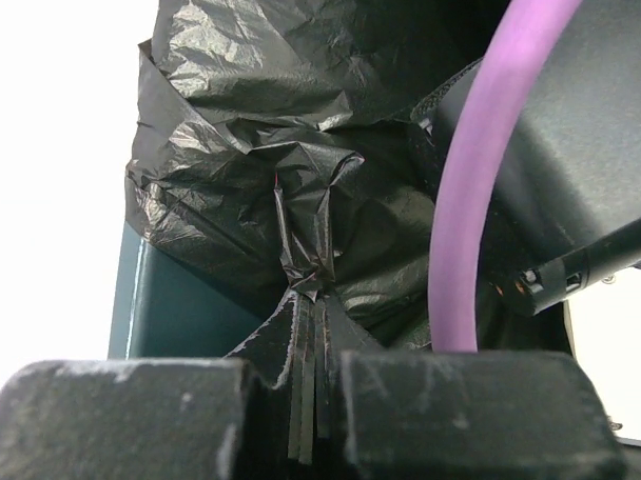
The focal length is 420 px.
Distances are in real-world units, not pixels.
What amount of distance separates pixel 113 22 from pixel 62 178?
196 millimetres

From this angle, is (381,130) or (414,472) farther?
(381,130)

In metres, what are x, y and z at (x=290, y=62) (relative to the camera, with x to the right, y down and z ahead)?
(-0.011, -0.064, 0.150)

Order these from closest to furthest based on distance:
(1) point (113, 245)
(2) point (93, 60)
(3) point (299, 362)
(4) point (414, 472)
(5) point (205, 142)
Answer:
(4) point (414, 472) < (3) point (299, 362) < (5) point (205, 142) < (2) point (93, 60) < (1) point (113, 245)

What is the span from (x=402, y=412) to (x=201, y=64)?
0.148 metres

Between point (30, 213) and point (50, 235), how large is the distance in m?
0.033

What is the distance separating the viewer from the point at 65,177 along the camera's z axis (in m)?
0.461

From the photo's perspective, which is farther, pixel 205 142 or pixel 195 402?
pixel 205 142

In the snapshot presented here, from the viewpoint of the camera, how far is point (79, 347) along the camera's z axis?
0.514m

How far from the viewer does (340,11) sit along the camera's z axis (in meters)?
0.153

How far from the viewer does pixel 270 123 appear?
0.148m

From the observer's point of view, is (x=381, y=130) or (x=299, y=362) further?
(x=381, y=130)

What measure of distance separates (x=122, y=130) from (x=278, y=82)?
0.446m

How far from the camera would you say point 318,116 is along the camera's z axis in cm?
15.0

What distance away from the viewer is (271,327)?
0.321ft

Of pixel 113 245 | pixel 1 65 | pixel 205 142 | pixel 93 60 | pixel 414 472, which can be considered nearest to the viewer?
pixel 414 472

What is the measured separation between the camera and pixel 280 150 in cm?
14.6

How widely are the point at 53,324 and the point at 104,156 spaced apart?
207mm

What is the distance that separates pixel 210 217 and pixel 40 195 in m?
0.391

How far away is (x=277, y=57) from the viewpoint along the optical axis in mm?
149

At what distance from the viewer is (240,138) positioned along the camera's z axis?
0.475ft

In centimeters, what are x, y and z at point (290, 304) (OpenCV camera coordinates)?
(-0.8, 1.8, 11.5)

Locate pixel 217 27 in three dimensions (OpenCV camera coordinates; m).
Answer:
(-0.038, -0.078, 0.151)
